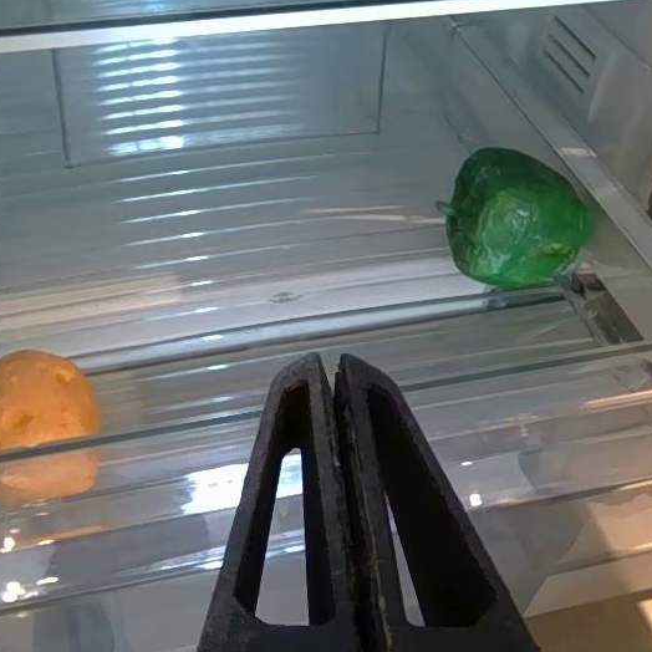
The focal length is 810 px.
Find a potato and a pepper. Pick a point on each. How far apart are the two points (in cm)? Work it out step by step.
Potato: pixel (32, 406), depth ≈ 36.2 cm
Pepper: pixel (518, 217), depth ≈ 46.0 cm
Difference in the image plane ≈ 27.1 cm
Depth difference = 46.0 - 36.2 = 9.8 cm
Total distance = √(difference in the image plane² + depth difference²) = √(27.1² + 9.8²) = 28.8 cm
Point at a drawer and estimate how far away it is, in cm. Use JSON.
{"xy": [493, 392], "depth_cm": 29.4}
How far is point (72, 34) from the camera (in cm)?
38.9
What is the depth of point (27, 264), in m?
0.519
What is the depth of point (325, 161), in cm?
58.3
